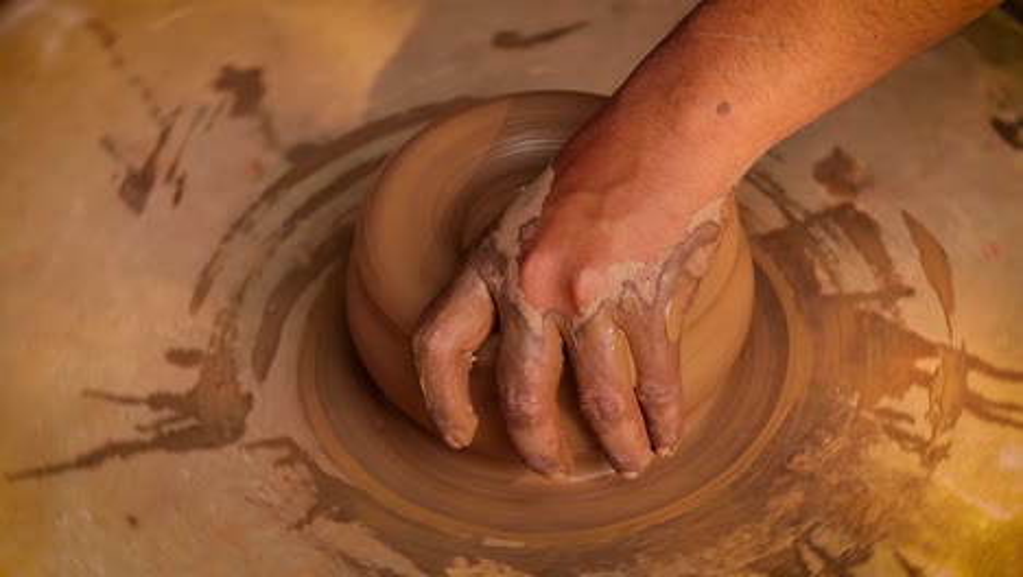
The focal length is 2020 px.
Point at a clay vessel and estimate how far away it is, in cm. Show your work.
Pixel: (444, 232)
Endpoints: (366, 202), (737, 350)
Size in pixels = sqrt((737 - 366)^2 + (350 - 202)^2) = 399 px
Real size: about 17.0 cm
Depth = focal length * real size / size in pixels = 2020 * 17.0 / 399 = 86.1 cm
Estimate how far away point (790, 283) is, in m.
0.94
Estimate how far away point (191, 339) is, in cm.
94.2
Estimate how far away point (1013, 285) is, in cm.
93.6
